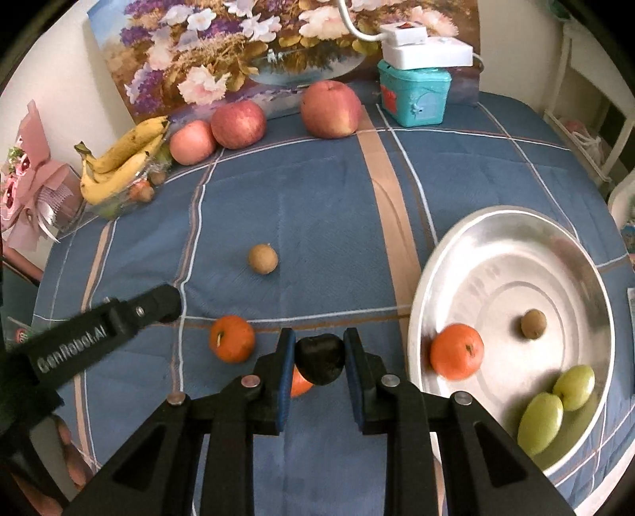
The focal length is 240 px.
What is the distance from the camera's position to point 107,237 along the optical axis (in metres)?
0.305

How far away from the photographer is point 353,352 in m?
0.100

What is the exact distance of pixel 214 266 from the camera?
0.233 metres

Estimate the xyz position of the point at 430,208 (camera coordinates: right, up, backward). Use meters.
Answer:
(0.108, 0.062, -0.210)

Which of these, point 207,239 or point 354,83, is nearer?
point 207,239

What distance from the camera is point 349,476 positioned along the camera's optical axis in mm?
136

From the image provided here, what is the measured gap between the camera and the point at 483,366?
0.151 meters

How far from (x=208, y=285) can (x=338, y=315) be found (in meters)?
0.130

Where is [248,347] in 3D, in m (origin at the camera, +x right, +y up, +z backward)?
(-0.053, -0.058, -0.177)

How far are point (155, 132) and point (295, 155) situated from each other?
0.218 metres

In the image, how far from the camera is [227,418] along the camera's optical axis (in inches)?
2.38

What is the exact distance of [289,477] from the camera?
0.465ft

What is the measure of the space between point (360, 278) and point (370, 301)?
0.021m

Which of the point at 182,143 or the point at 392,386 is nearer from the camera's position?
the point at 392,386

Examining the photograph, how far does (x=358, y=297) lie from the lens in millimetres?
195

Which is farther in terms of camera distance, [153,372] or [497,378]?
[153,372]

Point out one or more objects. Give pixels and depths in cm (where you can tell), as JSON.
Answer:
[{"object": "round shiny metal tray", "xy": [512, 237], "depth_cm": 17.6}, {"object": "desk", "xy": [317, 206], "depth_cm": 23.5}, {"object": "small brown round fruit", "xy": [533, 324]}]

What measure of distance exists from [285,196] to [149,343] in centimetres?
21.9
